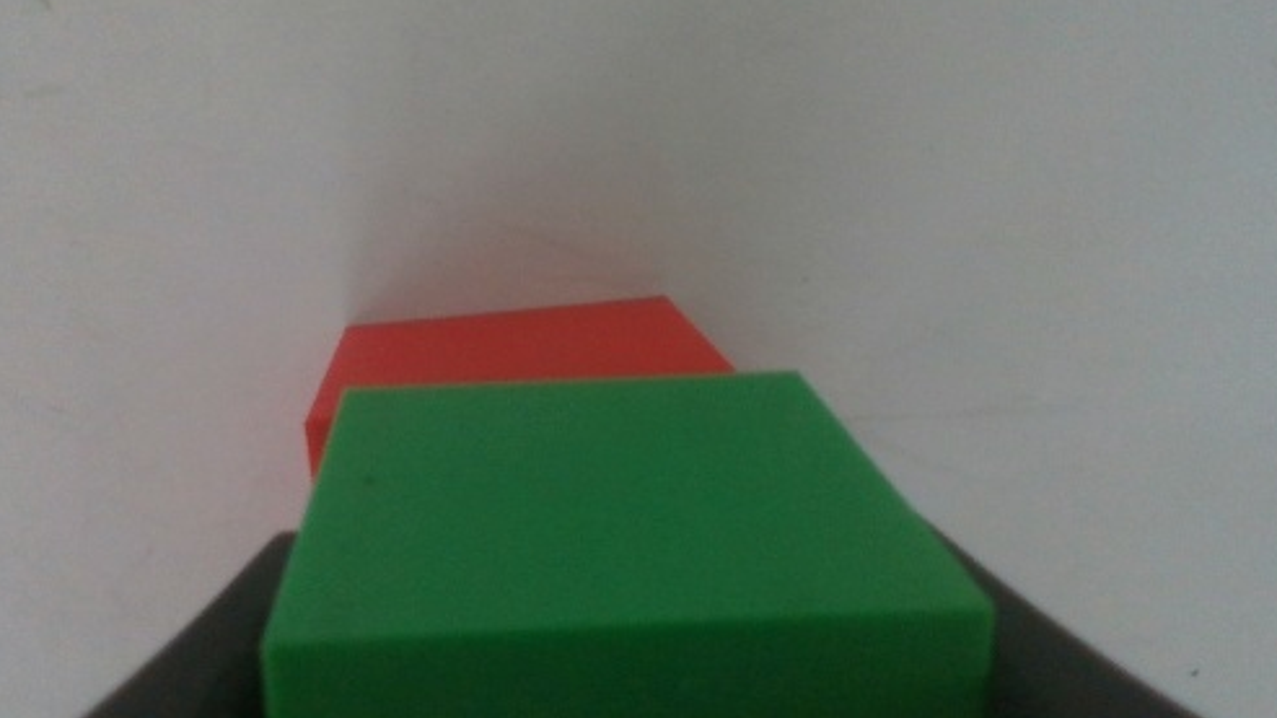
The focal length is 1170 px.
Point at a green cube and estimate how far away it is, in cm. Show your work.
Position in the image: (625, 587)
Edges: (286, 578), (967, 578)
Size in pixels = 967 - 286 = 681 px
Actual size ≈ 5.4 cm
Distance = focal length * actual size / size in pixels = 1170 * 5.4 / 681 = 9.3 cm
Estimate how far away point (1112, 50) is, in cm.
18.1
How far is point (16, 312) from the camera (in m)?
0.174
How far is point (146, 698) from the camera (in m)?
0.085
